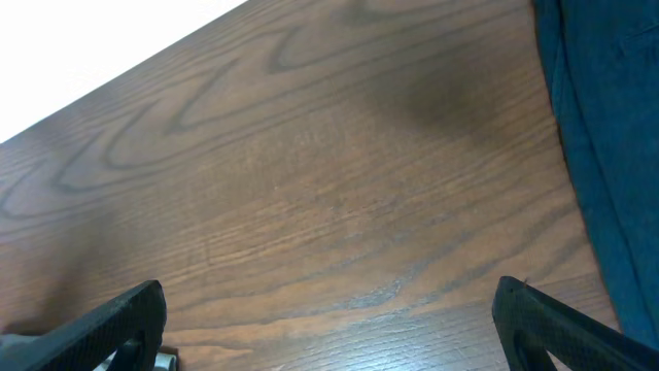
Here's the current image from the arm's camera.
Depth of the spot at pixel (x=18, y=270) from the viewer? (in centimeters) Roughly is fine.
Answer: About 42 cm
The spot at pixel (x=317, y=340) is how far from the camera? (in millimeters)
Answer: About 272 mm
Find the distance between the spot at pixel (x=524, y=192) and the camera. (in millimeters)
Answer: About 237 mm
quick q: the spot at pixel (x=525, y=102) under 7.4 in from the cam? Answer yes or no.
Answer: No
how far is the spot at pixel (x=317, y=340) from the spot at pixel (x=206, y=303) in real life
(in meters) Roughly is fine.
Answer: About 0.12 m
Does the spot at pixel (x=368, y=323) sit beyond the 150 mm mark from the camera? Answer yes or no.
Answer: Yes
